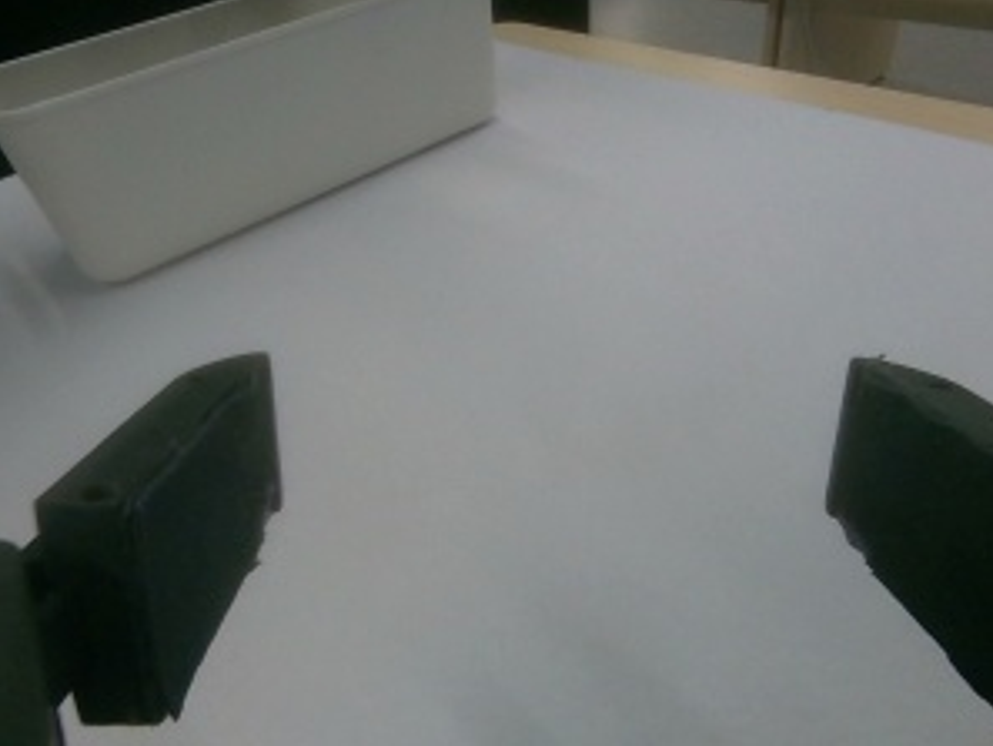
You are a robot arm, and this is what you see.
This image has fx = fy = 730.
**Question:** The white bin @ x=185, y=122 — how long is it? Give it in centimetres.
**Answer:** 25.5

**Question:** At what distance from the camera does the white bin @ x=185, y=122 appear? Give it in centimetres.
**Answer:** 34.7

